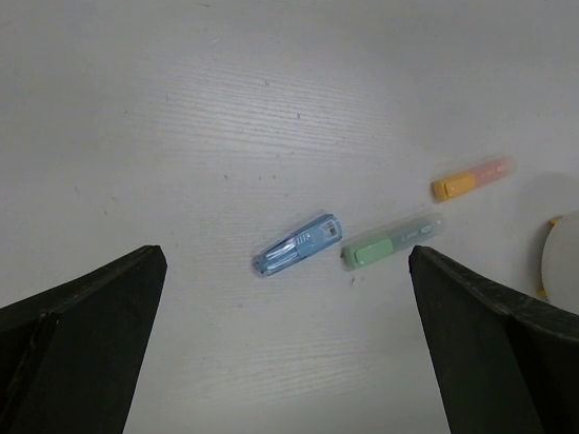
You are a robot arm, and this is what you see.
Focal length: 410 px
Depth reading at the spot at 183,16?
A) 34.0 centimeters B) 48.7 centimeters
=> A
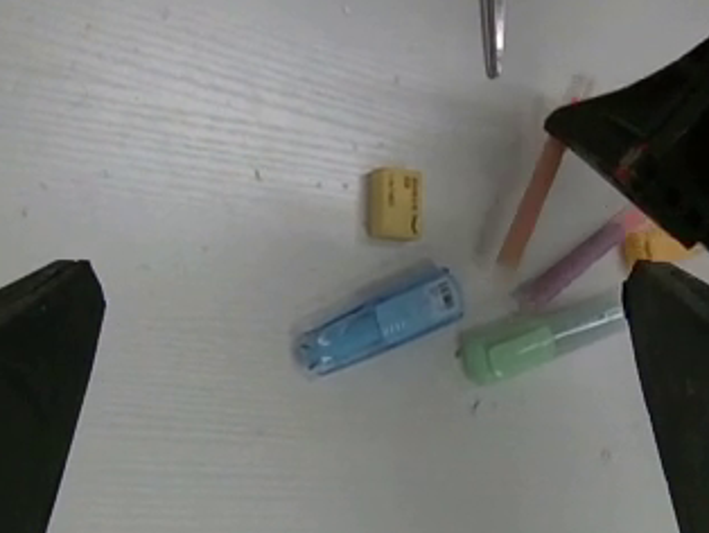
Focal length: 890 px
Depth reading at the spot at 305,59?
A) 40.2 centimeters B) 72.6 centimeters
=> A
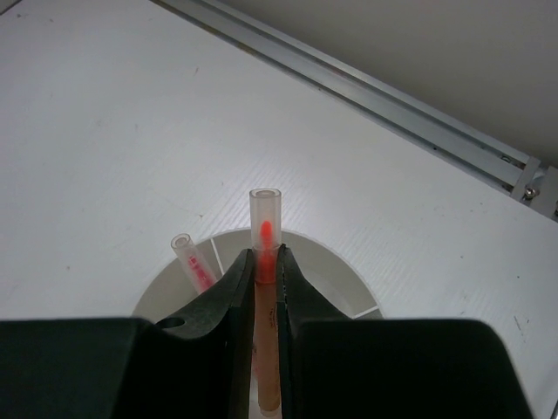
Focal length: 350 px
Depth reading at the spot at 13,203?
A) 93.9 centimeters B) 158.6 centimeters C) 55.6 centimeters D) 32.9 centimeters
=> D
